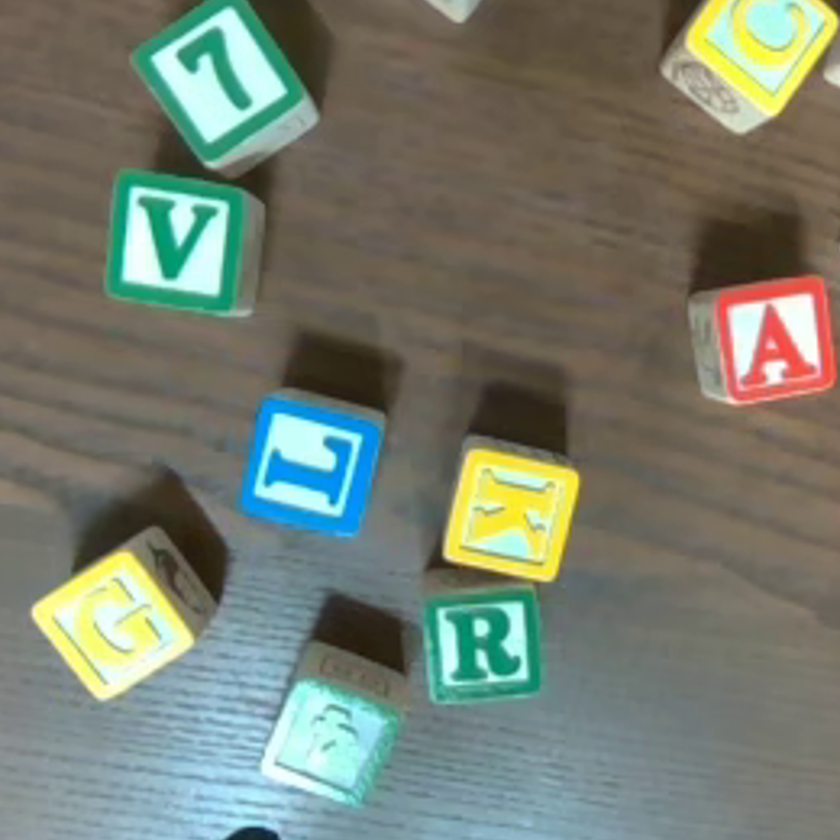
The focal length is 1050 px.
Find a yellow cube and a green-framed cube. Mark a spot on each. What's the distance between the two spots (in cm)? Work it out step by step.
Yellow cube: at (518, 483), depth ≈ 26.9 cm
Green-framed cube: at (189, 224), depth ≈ 24.8 cm
Difference across the image ≈ 9.8 cm
Depth difference = 26.9 - 24.8 = 2.1 cm
Total distance = √(difference across the image² + depth difference²) = √(9.8² + 2.1²) = 10.0 cm
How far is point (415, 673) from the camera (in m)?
0.307
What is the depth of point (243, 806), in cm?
30.9
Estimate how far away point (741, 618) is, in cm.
31.7
